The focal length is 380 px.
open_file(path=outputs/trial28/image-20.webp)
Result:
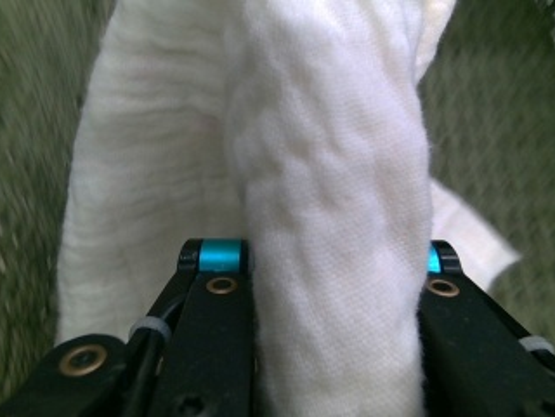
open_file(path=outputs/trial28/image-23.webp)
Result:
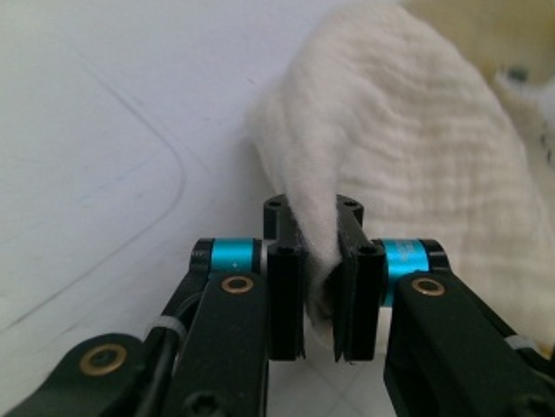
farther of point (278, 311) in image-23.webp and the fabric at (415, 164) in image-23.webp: the fabric at (415, 164) in image-23.webp
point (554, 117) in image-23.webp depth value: 23.6 cm
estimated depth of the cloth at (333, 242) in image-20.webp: 6.3 cm
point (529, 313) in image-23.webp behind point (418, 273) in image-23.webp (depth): 5.0 cm
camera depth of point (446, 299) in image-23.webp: 6.8 cm
